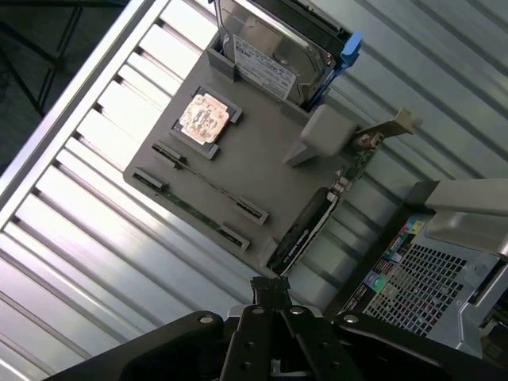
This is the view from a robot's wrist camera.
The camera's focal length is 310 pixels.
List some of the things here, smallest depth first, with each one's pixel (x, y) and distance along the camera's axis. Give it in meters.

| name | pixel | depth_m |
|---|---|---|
| computer processor | [288, 51] | 0.225 |
| computer processor | [205, 117] | 0.333 |
| gray plastic tray | [248, 163] | 0.347 |

